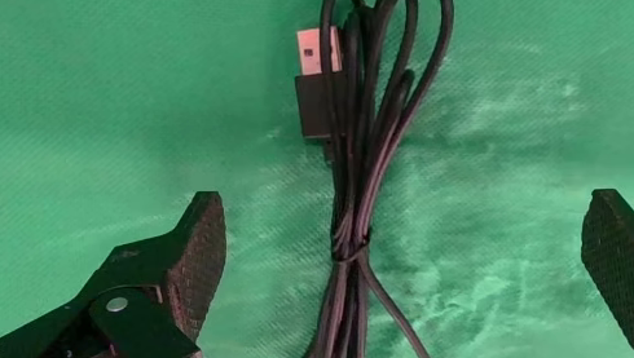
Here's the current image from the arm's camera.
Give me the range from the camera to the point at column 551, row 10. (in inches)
Looks like 6.2 inches.
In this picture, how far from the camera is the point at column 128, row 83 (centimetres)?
Its depth is about 16.1 centimetres.
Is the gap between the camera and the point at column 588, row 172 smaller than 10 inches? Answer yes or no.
yes
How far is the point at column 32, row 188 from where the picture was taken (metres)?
Approximately 0.167 metres.
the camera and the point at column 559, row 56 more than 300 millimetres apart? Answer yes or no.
no
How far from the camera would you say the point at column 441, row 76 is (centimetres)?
Approximately 16.3 centimetres.
